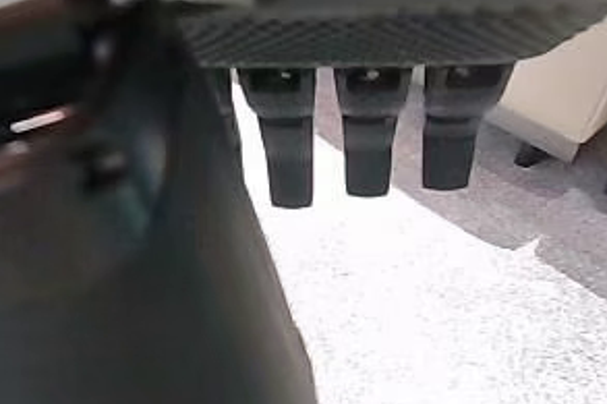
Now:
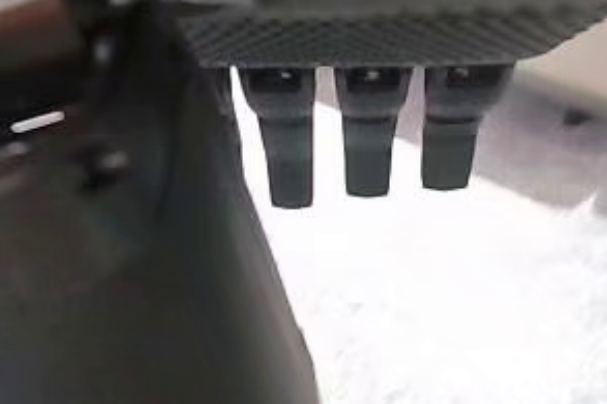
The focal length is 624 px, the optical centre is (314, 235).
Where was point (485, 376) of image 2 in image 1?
out of view
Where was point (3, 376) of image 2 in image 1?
on the gripper
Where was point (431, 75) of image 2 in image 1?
on the gripper
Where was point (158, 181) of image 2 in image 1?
on the gripper
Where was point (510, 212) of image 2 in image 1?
[449, 244]
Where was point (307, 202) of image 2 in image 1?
on the gripper
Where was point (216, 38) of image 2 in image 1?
on the gripper
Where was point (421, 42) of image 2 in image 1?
on the gripper
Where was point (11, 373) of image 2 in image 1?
on the gripper
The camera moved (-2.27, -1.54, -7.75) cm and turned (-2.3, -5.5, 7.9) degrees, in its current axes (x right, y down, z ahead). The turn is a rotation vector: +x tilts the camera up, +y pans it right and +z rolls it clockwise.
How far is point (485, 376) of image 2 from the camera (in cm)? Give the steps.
In image 1: out of view, so can't triangulate
Depth by eye ≈ 59.9 cm
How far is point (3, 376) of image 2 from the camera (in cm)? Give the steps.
In image 1: it moves with the camera, so can't triangulate
Depth by eye ≈ 6.4 cm
